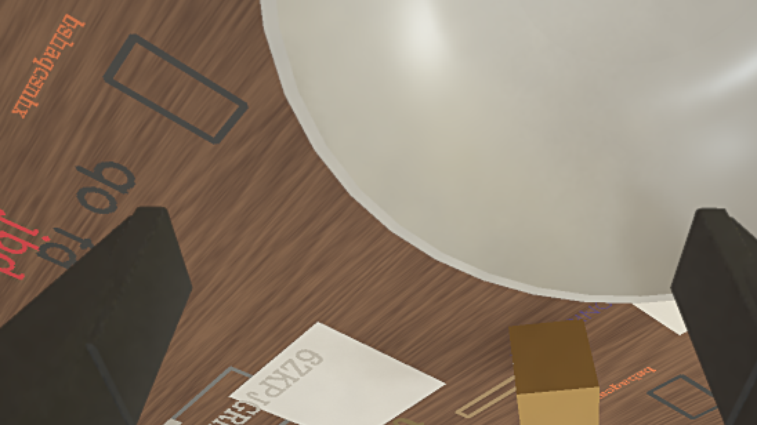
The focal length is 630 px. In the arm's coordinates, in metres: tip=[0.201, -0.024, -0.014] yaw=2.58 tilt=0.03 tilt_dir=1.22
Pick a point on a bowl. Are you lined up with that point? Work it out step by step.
Bowl: pixel (585, 37)
Spot straight below the gripper: (432, 73)
Gap right in the image ≈ 0.041 m
Gap up in the image ≈ 0.004 m
Image right, in the arm's axes = (cos(yaw), sin(yaw)) = (cos(2.58), sin(2.58)) = (-0.846, 0.533)
Image up, in the arm's axes = (-sin(yaw), cos(yaw)) = (-0.533, -0.846)
Move = gap right × image right + gap up × image up = 0.041 × (-0.846, 0.533) + 0.004 × (-0.533, -0.846) = (-0.037, 0.018) m
Target = tip + move = (0.201, -0.024) + (-0.037, 0.018) = (0.164, -0.006) m
Distance to move = √((-0.037)² + 0.018²) = 0.041 m
Lined up (within 0.02 m)? 0.041 ≥ 0.02, so no
